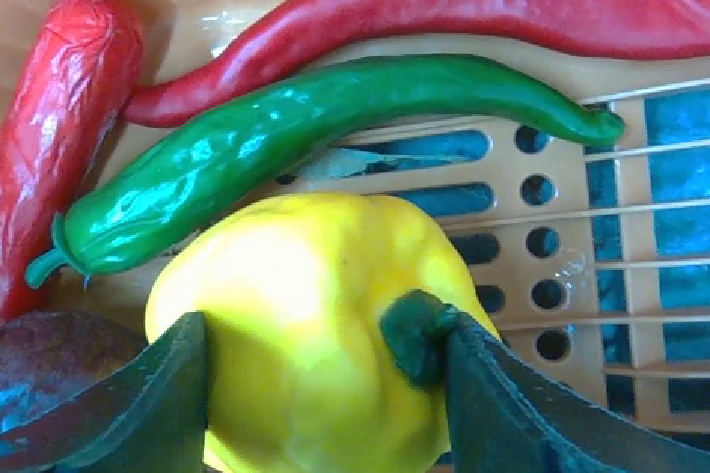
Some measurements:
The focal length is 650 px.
1. State the distance between the gripper fingertips and the yellow pepper @ (x=294, y=273). No need to be exact.
3 cm
2. Does the red chilli @ (x=80, y=70) sit on the left-hand side of the gripper in this picture?
yes
3. Compute the distance along the gripper's forward axis from the finger tips to the red chilli @ (x=80, y=70). No need to be exact.
7 cm
